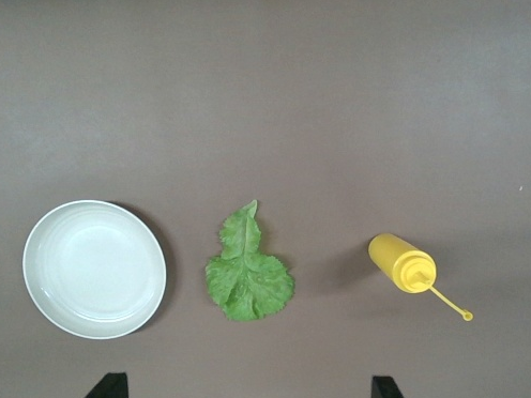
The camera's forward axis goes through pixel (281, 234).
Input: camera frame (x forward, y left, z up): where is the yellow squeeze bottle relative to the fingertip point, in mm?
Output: (273, -145, 27)
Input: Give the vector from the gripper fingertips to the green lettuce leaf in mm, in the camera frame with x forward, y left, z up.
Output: (415, 31, -9)
